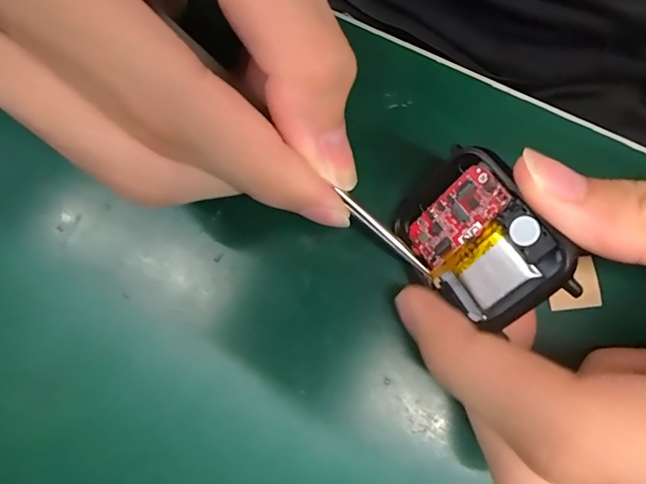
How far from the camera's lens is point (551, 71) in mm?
299

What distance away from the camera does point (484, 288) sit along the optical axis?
0.109m

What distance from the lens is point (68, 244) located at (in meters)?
0.260

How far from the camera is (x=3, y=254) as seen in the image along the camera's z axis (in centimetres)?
23.4

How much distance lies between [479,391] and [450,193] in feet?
0.181

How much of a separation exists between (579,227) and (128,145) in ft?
0.325

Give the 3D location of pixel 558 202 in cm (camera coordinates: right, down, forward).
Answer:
(5.3, -0.9, 9.1)

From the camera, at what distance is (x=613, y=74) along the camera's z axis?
0.939 feet

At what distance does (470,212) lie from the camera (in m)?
0.112

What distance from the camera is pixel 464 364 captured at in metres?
0.085

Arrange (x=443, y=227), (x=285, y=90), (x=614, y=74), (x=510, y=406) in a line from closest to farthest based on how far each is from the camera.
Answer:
(x=510, y=406) → (x=285, y=90) → (x=443, y=227) → (x=614, y=74)

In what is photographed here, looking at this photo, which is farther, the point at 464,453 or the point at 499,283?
the point at 464,453

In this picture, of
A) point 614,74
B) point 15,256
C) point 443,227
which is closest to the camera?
point 443,227

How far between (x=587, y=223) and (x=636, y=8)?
240mm

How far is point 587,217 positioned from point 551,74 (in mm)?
266

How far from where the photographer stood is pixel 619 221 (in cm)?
8.7

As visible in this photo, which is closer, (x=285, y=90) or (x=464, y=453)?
(x=285, y=90)

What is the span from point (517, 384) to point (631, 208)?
4.7 centimetres

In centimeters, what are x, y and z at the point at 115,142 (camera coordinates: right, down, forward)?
(-4.3, -2.1, 9.3)

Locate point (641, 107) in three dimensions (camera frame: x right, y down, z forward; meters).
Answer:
(0.234, -0.098, 0.293)

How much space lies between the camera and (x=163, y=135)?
0.086 meters

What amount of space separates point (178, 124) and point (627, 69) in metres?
0.327

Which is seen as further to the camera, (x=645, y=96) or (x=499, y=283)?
(x=645, y=96)
